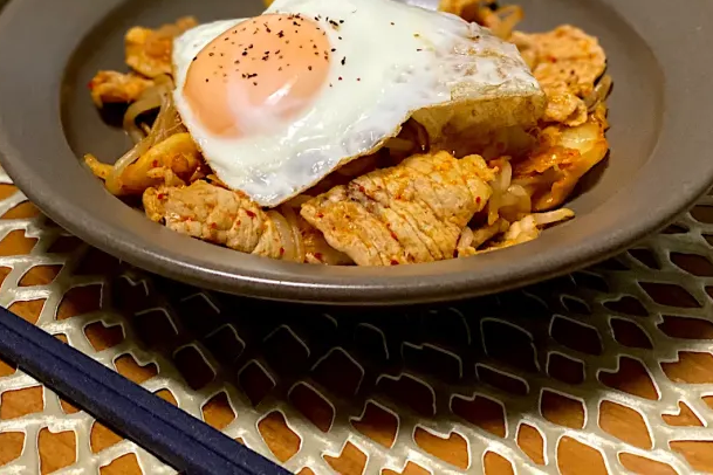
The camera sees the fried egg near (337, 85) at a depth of 464 mm.
